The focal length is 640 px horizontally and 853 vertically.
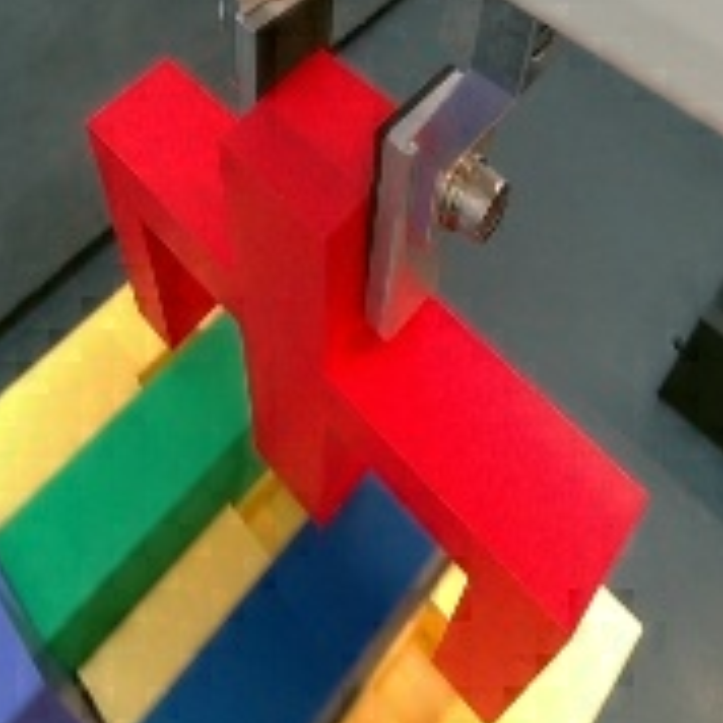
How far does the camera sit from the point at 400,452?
0.135 meters

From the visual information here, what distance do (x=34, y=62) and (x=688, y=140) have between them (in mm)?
408

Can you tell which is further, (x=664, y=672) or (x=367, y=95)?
(x=664, y=672)

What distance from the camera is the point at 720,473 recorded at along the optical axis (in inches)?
12.85

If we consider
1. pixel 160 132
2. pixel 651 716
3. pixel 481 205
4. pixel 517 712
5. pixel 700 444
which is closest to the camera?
pixel 481 205

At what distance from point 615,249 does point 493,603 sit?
0.962ft

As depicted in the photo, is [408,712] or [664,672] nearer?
[408,712]

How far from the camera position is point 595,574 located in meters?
0.128

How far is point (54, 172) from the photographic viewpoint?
34.6 centimetres

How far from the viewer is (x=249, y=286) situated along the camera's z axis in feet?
0.476

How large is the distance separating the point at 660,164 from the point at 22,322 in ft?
1.306

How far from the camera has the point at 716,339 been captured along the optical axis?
1.003ft

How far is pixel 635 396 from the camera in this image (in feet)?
1.129

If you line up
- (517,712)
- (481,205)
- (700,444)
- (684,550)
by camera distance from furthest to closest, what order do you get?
(700,444) > (684,550) > (517,712) > (481,205)

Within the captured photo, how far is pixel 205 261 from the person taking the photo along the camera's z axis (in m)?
0.162

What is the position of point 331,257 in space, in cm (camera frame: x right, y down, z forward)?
(-0.6, -1.5, 12.0)

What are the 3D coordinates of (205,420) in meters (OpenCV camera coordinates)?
(-0.057, 0.016, 0.226)

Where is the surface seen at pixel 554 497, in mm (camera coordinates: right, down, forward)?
(39, 21, 134)

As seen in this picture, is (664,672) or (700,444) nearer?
(664,672)

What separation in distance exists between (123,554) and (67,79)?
24.1cm

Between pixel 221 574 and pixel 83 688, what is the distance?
58 mm

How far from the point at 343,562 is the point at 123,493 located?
0.077 metres

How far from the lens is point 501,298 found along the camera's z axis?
369mm
